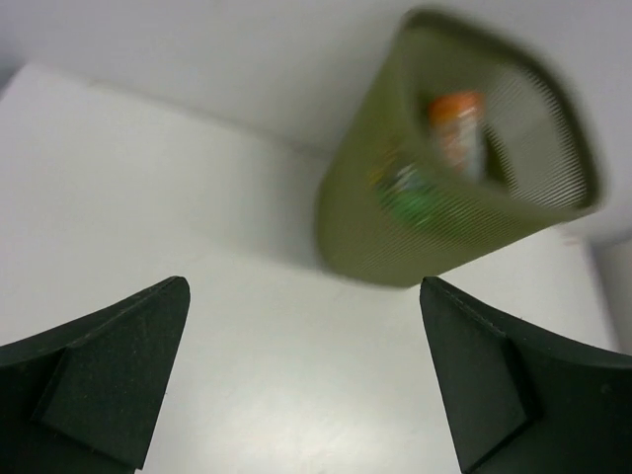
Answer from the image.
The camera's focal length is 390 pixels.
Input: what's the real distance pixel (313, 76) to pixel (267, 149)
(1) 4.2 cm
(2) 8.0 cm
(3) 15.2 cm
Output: 3
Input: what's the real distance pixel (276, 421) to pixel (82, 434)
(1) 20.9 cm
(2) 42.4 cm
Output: 2
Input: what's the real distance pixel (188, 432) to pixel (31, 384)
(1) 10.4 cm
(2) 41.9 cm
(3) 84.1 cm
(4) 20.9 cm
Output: 2
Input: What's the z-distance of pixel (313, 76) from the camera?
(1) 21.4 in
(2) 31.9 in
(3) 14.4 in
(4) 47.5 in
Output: 1
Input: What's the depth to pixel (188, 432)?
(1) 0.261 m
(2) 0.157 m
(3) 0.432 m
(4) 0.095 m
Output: 3
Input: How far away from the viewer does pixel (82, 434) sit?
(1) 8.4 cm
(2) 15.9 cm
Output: 1
